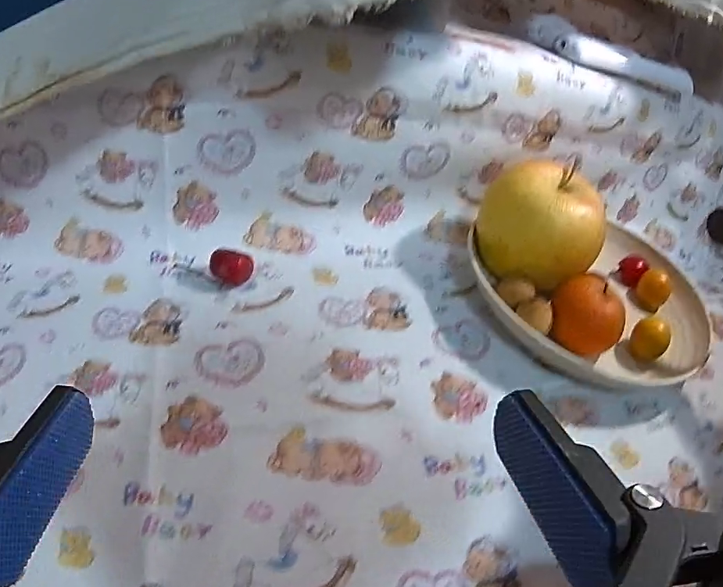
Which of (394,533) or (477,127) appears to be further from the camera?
(477,127)

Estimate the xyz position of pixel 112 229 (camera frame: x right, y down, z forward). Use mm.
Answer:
(-164, -41, 285)

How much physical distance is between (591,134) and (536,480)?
0.33m

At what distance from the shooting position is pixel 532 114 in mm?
310

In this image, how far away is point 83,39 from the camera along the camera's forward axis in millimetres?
169

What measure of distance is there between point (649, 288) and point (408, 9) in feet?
0.85

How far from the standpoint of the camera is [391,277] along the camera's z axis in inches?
12.41

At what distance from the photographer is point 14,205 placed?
24.5 centimetres

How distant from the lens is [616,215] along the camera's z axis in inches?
16.53

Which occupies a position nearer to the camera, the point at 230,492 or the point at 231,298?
the point at 230,492

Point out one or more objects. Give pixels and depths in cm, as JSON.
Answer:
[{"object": "bear-print cloth", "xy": [293, 513], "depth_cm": 18.2}, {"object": "small red fruit", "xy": [232, 266], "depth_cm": 27.2}, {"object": "plate", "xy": [684, 356], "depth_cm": 27.1}]

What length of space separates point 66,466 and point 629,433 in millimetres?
266

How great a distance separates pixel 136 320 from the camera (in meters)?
0.25

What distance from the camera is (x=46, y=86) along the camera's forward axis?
0.571 feet

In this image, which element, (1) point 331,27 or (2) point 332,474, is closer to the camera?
(2) point 332,474

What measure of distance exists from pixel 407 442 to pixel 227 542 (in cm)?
9.4

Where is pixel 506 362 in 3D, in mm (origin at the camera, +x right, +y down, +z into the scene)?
(85, 40, 268)

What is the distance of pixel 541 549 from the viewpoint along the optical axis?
18.0cm
